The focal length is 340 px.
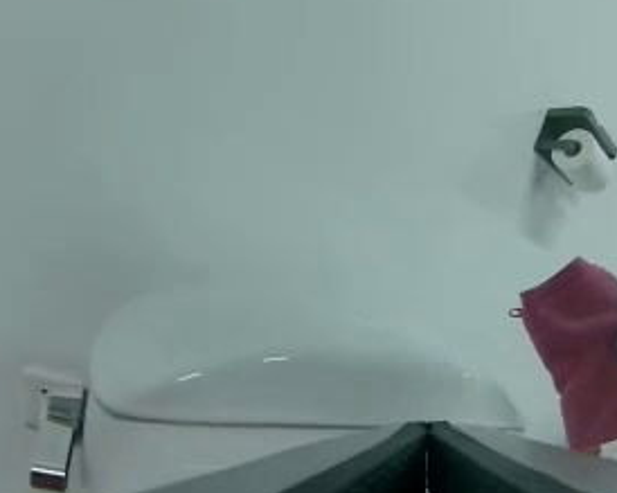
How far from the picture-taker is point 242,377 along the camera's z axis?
0.637 feet

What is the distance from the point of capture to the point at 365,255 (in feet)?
1.699

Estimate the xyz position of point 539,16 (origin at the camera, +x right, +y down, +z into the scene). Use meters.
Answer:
(0.425, -0.480, 0.498)

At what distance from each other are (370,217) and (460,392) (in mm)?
313

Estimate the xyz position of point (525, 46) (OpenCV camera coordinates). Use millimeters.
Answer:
(388, -401, 506)

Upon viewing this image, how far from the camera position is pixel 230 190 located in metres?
0.454

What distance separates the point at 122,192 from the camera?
42.4 cm

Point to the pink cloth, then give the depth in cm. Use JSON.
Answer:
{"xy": [595, 356], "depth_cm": 18.3}

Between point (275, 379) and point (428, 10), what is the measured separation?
1.826 ft

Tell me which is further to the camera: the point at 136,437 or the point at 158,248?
the point at 158,248

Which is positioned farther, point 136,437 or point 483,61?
point 483,61

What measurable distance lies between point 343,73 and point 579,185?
0.492 metres

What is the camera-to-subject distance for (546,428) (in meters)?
0.783

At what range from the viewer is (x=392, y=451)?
84 millimetres

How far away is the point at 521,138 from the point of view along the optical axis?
54.6 centimetres

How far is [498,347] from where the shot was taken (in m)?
0.643

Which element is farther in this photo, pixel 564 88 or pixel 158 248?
pixel 564 88

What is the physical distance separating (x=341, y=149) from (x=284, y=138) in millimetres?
80

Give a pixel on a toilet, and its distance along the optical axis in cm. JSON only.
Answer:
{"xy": [291, 365], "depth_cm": 20.3}
